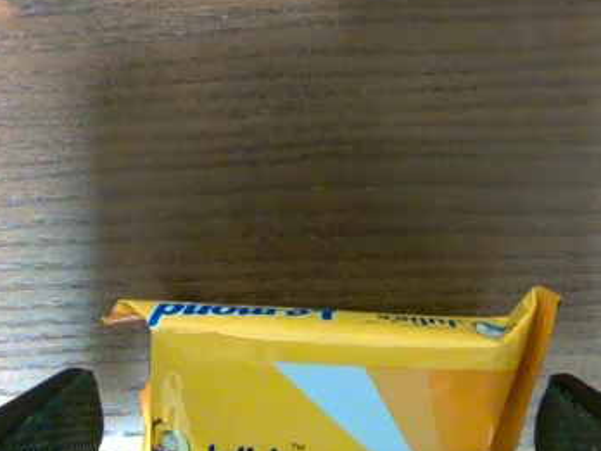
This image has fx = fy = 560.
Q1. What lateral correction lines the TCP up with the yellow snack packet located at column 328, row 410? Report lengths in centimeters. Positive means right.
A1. +0.3

